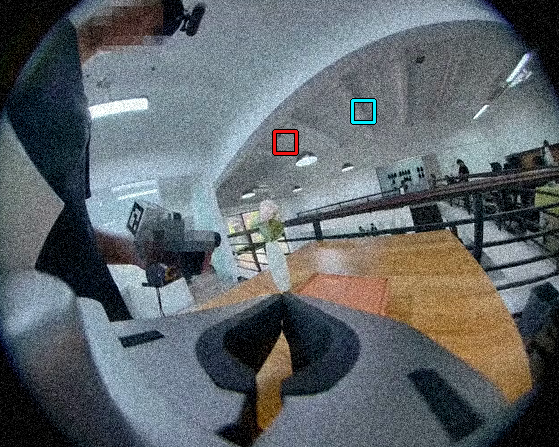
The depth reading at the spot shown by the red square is 4.13 metres.
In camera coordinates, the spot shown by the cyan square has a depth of 3.06 metres.
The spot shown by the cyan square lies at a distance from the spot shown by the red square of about 2.68 metres.
